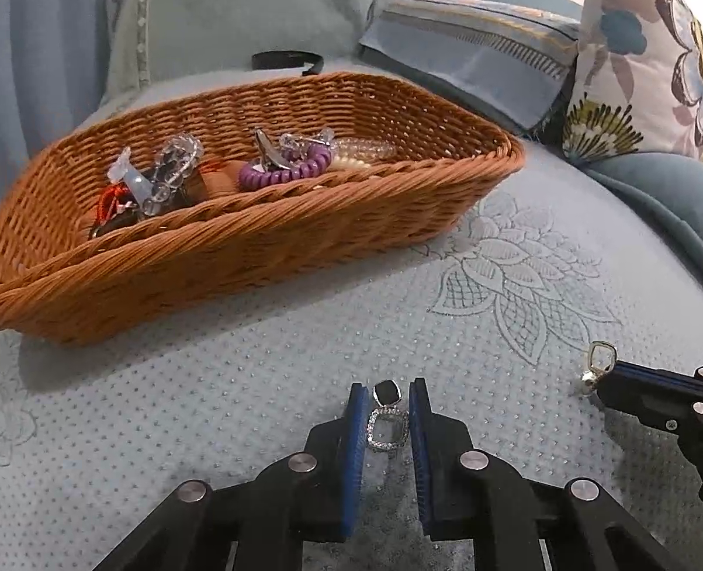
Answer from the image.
From the viewpoint of this photo, the black-stone earring at 386,415 is 12.4 centimetres away.
Pixel 482,18 has a depth from the camera of 50.0 centimetres.
The direct distance between the black-stone earring at 386,415 and pixel 366,345 works out to 3.4 centimetres.
The actual distance between pixel 470,504 and pixel 482,18 is close to 73.1 centimetres.
The estimated depth of pixel 469,311 from the camera is 16.6 centimetres.
